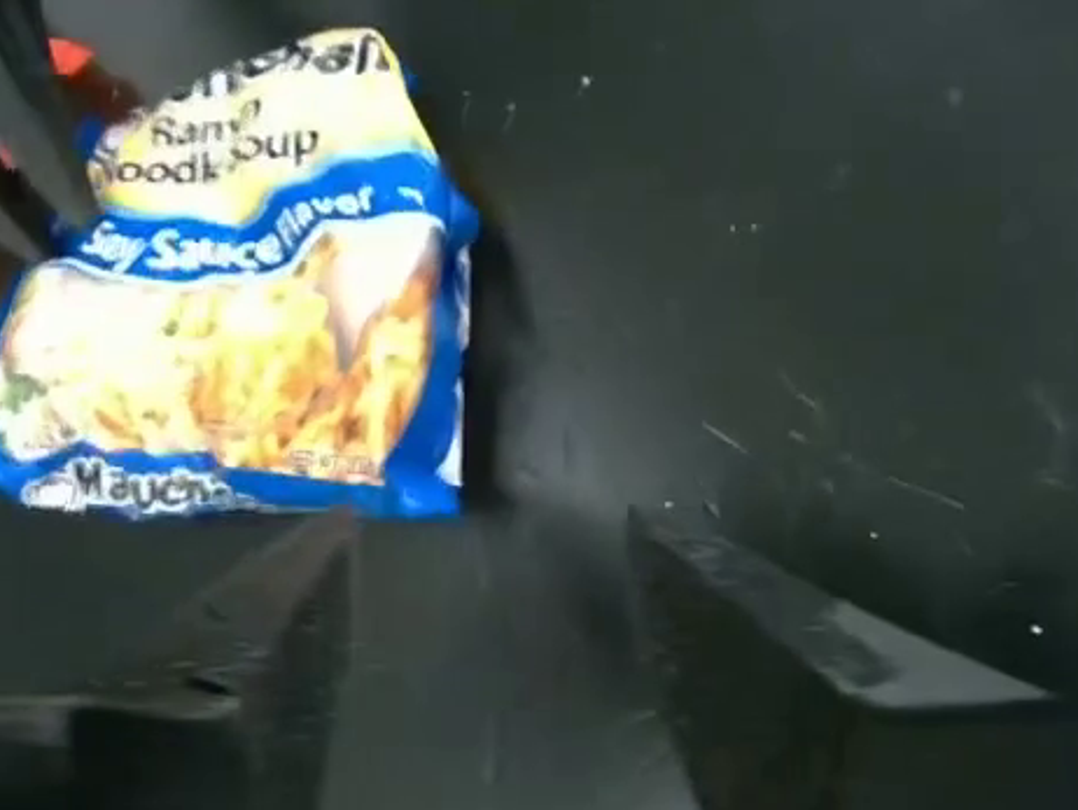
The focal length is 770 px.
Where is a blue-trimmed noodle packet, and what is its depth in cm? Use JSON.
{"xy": [232, 341], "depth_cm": 15.1}
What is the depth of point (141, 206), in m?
0.175
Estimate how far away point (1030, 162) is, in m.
0.131
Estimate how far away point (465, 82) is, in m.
0.184
